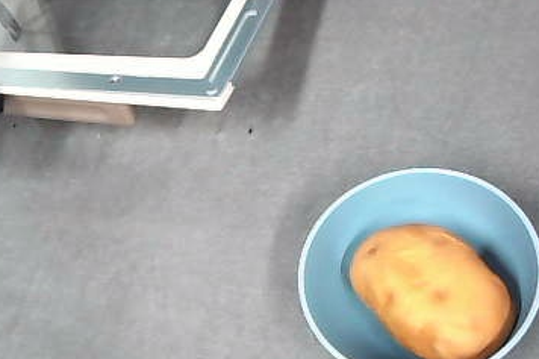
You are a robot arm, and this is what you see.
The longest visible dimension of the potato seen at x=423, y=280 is 8.6 centimetres.
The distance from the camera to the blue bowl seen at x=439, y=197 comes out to 38.4 centimetres.
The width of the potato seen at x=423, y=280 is 5.8 centimetres.
